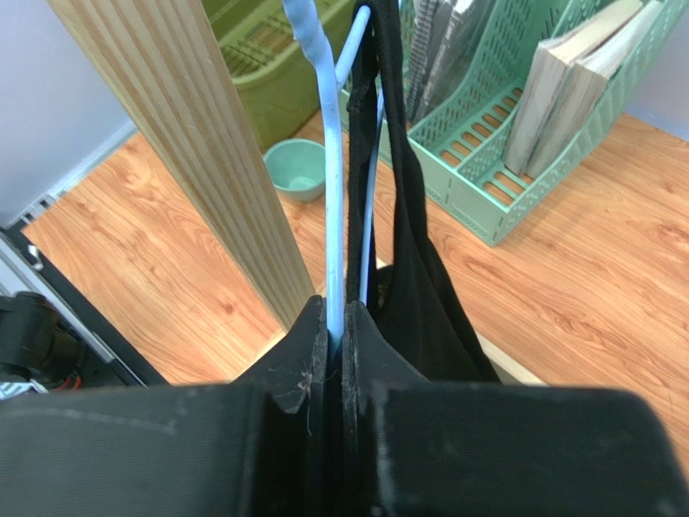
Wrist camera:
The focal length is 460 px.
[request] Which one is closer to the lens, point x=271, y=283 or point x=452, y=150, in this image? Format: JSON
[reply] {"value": "point x=271, y=283"}
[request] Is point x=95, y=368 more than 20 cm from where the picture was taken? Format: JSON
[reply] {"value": true}
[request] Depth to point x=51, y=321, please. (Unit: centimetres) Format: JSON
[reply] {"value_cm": 51}
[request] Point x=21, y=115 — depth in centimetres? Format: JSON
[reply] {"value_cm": 67}
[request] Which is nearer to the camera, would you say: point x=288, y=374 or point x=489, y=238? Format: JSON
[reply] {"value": "point x=288, y=374"}
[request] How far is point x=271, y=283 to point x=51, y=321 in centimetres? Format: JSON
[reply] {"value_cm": 30}
